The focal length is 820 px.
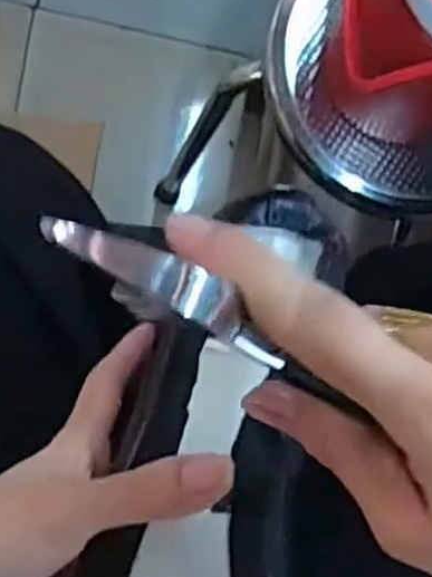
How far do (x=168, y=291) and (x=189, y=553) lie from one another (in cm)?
13.5

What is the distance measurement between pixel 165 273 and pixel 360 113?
1.944ft

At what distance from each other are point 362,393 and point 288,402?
0.118 feet

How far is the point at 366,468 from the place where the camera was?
0.225m

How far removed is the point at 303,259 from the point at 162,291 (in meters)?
0.128

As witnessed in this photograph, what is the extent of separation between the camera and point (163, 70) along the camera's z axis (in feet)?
4.038

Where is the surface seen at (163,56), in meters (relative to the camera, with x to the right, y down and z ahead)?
(-0.075, -0.333, 1.231)

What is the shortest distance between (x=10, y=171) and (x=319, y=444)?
0.994 feet

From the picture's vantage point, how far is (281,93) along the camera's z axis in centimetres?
77.2

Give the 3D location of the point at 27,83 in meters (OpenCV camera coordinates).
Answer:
(-0.271, -0.293, 1.231)

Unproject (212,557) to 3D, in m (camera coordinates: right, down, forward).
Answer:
(-0.001, 0.100, 0.299)

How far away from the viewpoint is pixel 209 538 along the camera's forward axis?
0.982 feet

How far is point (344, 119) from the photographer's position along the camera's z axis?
2.509 feet

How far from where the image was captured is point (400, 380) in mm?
198

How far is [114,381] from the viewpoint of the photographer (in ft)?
1.142

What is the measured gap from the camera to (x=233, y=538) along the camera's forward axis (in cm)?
30.1

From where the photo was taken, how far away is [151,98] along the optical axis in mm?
1231

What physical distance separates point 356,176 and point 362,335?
607 mm
